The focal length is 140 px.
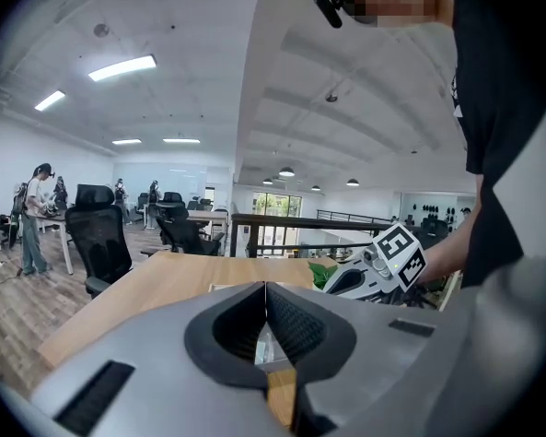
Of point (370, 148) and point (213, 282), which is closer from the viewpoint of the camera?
point (213, 282)

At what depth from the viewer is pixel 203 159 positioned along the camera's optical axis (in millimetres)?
4737

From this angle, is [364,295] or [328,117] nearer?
[364,295]

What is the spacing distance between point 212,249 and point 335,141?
5314mm

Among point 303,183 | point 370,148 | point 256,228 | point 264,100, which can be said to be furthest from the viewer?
point 303,183

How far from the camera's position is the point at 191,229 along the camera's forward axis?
1217 mm

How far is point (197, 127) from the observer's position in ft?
13.18

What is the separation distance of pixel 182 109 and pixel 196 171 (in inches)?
89.95

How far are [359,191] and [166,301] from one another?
7541mm

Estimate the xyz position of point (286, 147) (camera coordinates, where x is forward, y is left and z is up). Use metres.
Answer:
(5.400, -0.596, 2.975)

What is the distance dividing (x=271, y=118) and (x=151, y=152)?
4.79 meters

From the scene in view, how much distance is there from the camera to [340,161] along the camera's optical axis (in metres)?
6.19

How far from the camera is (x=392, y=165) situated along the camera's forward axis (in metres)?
4.76

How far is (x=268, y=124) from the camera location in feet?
12.70

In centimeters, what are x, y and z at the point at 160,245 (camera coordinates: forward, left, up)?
(260.6, 254.8, -63.9)

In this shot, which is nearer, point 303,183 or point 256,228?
point 256,228

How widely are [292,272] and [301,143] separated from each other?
5.38 metres

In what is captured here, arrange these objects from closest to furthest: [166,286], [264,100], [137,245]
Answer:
[166,286], [137,245], [264,100]

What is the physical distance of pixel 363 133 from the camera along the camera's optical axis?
3.54m

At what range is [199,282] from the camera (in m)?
0.53

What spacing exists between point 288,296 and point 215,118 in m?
5.10

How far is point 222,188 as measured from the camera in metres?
5.12

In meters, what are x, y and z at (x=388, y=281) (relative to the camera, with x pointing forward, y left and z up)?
(0.181, -0.188, -0.103)
